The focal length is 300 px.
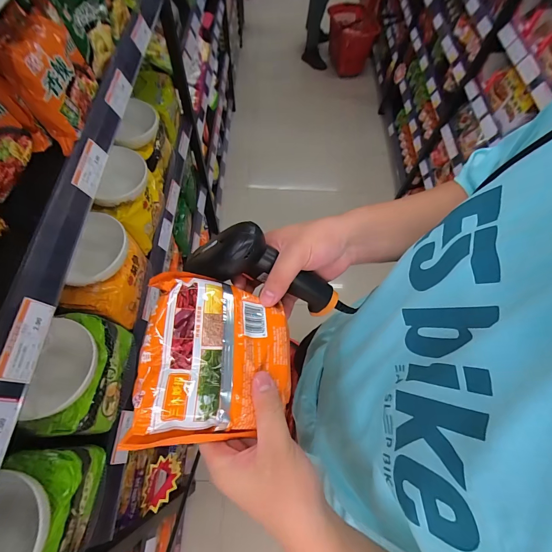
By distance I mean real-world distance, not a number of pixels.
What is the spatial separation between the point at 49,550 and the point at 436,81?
2.120m

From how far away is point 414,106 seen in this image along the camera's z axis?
5.954ft

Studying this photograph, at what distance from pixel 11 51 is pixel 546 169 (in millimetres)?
583

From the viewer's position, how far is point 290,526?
0.766ft

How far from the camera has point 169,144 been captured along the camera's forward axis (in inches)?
37.52

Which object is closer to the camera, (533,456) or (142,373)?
(533,456)

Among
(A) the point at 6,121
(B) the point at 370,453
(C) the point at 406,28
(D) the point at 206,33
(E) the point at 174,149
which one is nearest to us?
(B) the point at 370,453

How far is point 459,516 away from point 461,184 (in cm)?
35.4

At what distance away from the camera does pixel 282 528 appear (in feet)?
0.763

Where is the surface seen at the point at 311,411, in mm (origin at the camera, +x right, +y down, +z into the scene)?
(56, 209, 470)

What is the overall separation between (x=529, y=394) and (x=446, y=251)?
5.08 inches

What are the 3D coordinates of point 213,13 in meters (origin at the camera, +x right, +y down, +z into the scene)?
(-0.342, -1.428, 1.657)

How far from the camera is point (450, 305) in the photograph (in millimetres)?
246

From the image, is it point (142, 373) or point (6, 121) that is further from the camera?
point (6, 121)

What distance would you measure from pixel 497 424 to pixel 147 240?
780mm

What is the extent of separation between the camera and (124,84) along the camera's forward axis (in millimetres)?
595

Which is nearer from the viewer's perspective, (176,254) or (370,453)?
(370,453)

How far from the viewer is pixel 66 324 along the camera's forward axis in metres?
0.530

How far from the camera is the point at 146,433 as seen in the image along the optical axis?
230mm

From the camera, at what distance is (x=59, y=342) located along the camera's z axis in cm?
52.8

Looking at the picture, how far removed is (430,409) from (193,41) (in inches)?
58.69

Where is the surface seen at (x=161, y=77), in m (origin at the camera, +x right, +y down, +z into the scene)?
(-0.359, -0.624, 0.955)

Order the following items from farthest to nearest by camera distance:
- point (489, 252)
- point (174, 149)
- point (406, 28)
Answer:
point (406, 28) > point (174, 149) > point (489, 252)
